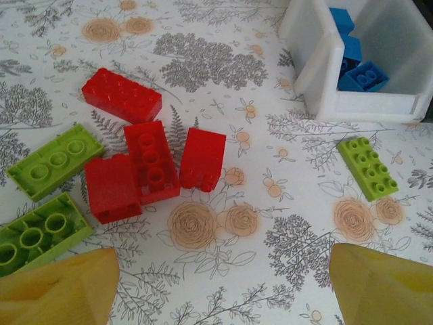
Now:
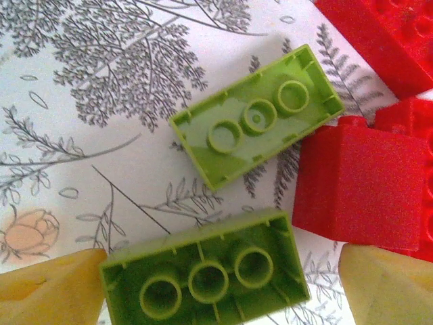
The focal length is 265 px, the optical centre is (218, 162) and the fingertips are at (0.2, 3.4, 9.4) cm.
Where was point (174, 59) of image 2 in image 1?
[11, 149]
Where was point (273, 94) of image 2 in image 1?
[65, 148]
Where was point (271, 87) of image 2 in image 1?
[63, 145]
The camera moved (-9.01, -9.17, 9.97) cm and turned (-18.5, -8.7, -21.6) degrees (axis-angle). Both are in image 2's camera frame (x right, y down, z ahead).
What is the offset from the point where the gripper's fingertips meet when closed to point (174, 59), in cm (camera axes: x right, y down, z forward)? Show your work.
Same point in image 1: (11, 149)
Lens distortion: small
Without the rotation = (11, 149) rotated by (18.5, 8.7, 21.6) degrees = (85, -5)
Parallax in x = 85 − 174 = -89 px
Pixels from centre = 85 − 218 = -133 px
Depth = (focal length × move right − pixels from centre × move ahead) / parallax = (265 × (-9.01) − (-133) × 9.97) / (-89) = (-2387.65 − (-1326.01)) / (-89) = -1061.64 / (-89) = 11.9 cm
Right of the camera = (x − centre x) × depth / focal length = (174 − 218) × 11.9 / 265 = -2.0 cm
Down from the camera = (y − centre y) × depth / focal length = (59 − 162) × 11.9 / 265 = -4.6 cm
Offset = (right, down, depth) − fingertips = (-2.0, -4.6, 11.9) − (0.2, 3.4, 9.4) = (-2.2, -8.0, 2.5) cm
If I closed now, would that point be between the fingertips? no
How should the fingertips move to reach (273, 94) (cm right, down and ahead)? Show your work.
Same point in image 1: (65, 148)
Lens distortion: small
Without the rotation = (65, 148) rotated by (18.5, 8.7, 21.6) degrees = (134, 12)
Parallax in x = 134 − 273 = -139 px
Pixels from centre = 134 − 218 = -84 px
Depth = (focal length × move right − pixels from centre × move ahead) / parallax = (265 × (-9.01) − (-84) × 9.97) / (-139) = (-2387.65 − (-837.48)) / (-139) = -1550.17 / (-139) = 11.2 cm
Right of the camera = (x − centre x) × depth / focal length = (273 − 218) × 11.2 / 265 = 2.3 cm
Down from the camera = (y − centre y) × depth / focal length = (94 − 162) × 11.2 / 265 = -2.9 cm
Offset = (right, down, depth) − fingertips = (2.3, -2.9, 11.2) − (0.2, 3.4, 9.4) = (2.1, -6.3, 1.8) cm
If I closed now, would that point be between the fingertips? no
